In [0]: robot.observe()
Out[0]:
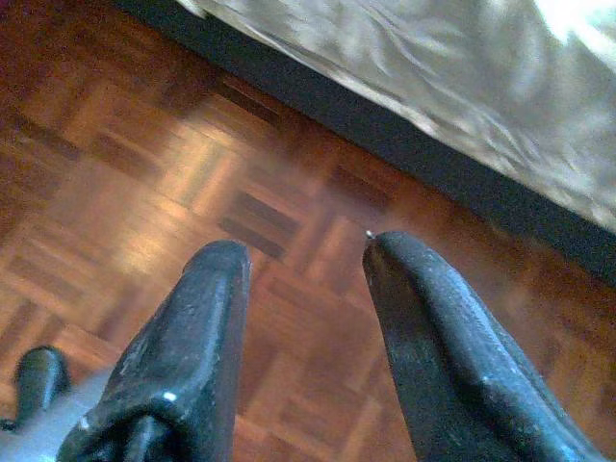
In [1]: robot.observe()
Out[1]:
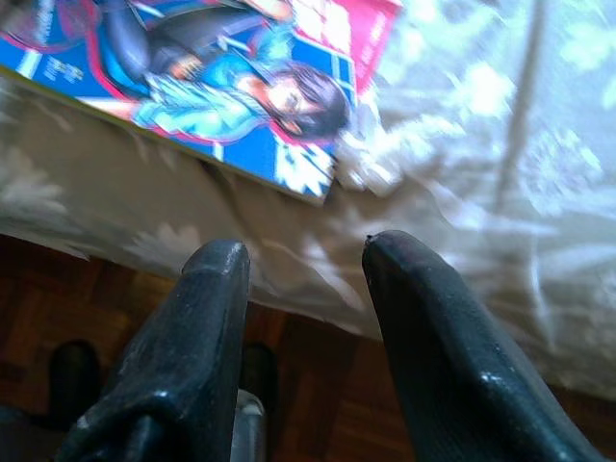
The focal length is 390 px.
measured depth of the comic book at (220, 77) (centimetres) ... 24
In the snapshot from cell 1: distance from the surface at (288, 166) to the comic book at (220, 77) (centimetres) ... 7
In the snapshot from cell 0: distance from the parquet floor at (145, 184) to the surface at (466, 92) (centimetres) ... 52
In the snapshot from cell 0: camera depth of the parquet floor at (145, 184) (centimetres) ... 67
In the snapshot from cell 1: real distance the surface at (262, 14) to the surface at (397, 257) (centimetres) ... 22
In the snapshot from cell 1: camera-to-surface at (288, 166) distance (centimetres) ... 23
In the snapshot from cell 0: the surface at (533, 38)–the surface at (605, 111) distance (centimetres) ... 12
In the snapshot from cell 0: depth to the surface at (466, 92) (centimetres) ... 44
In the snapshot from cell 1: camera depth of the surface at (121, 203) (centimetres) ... 26
